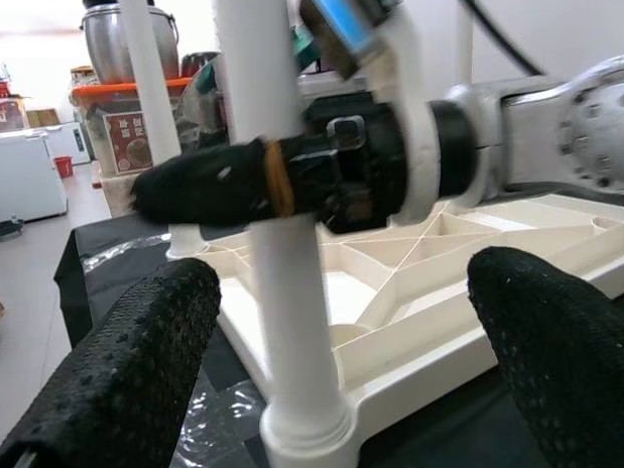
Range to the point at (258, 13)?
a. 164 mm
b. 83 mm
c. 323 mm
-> a
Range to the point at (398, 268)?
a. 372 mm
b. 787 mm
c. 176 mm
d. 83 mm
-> a
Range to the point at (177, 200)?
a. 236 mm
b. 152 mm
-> b
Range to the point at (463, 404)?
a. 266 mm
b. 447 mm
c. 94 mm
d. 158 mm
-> a
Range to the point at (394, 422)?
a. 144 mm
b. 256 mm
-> b
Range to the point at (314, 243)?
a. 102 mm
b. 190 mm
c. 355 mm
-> b
